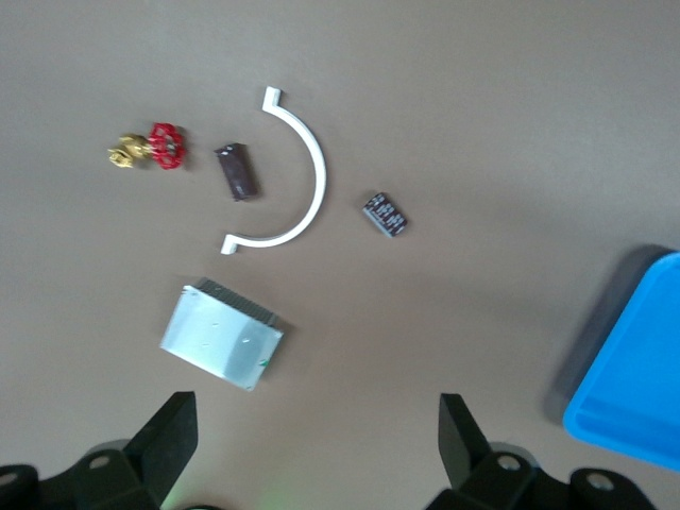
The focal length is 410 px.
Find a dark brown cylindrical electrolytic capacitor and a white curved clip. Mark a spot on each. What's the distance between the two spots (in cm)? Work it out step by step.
Dark brown cylindrical electrolytic capacitor: at (232, 156), depth ≈ 46.0 cm
White curved clip: at (270, 105), depth ≈ 44.9 cm
Difference in the image plane ≈ 6.9 cm
Depth difference = 46.0 - 44.9 = 1.1 cm
Distance = √(difference in the image plane² + depth difference²) = √(6.9² + 1.1²) = 7.0 cm
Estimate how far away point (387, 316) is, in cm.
52.6
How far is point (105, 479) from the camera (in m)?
0.099
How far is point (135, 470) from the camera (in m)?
0.112
